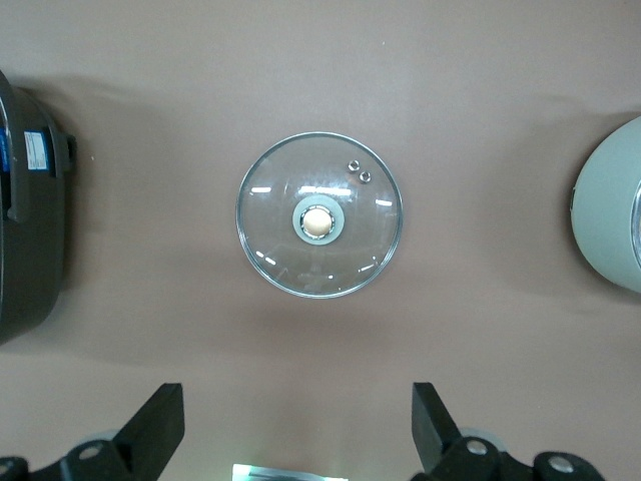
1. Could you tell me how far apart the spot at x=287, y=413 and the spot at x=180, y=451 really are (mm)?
Roughly 193 mm
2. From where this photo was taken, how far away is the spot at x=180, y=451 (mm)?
Roughly 636 mm
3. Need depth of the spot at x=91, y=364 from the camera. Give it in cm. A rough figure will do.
Roughly 61 cm
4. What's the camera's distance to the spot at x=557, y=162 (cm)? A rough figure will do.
Roughly 54 cm
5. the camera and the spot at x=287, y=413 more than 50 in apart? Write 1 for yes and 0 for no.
0
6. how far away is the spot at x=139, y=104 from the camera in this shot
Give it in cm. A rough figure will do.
Roughly 54 cm
